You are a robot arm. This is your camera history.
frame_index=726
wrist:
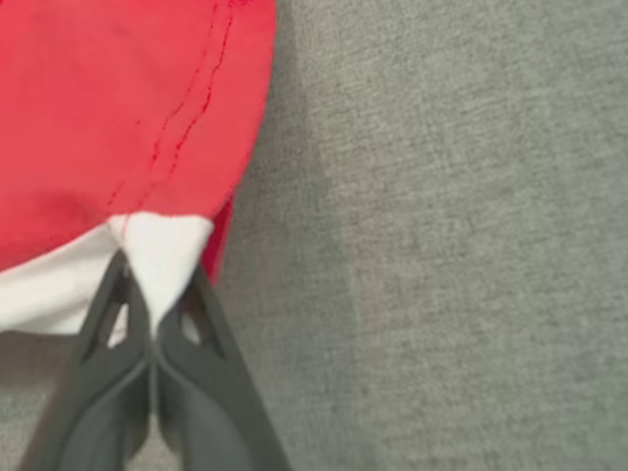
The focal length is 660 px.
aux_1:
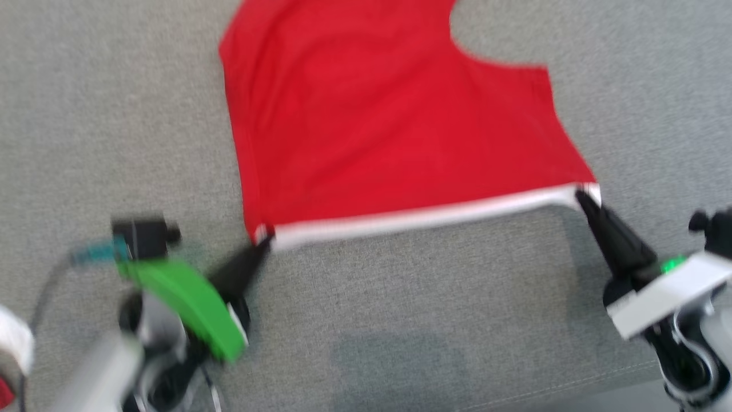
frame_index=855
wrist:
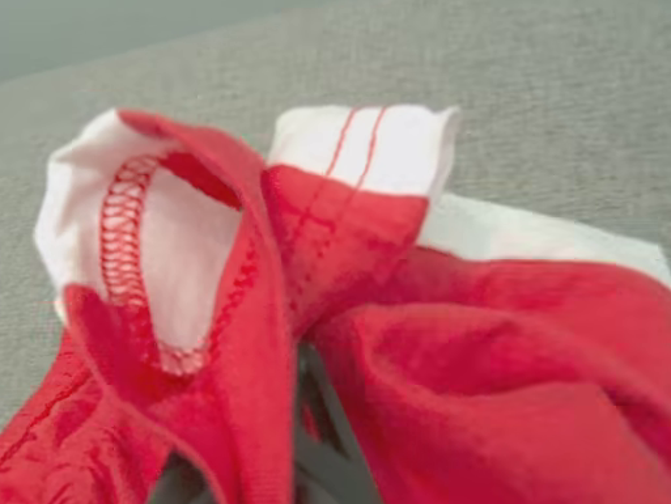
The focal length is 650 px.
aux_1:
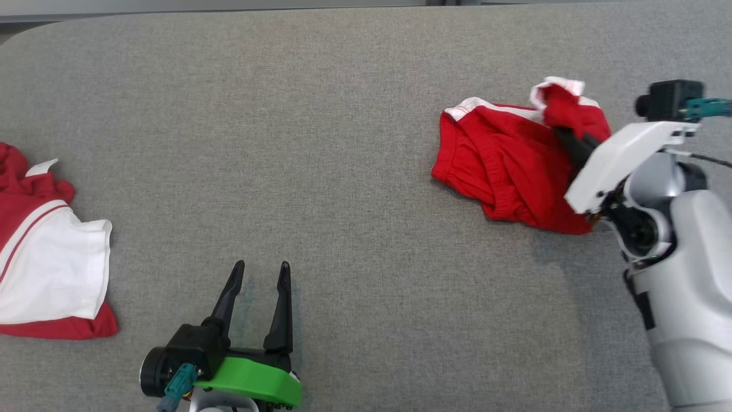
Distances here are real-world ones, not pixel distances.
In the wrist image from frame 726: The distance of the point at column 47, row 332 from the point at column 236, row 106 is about 2.8 in.
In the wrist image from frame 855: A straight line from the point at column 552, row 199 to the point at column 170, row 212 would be 5.4 in long.
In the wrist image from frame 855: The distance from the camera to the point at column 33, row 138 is 11.8 in.
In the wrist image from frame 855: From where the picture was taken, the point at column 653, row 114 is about 8.3 in away.
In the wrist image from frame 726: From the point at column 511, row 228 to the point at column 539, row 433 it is 1.5 in.
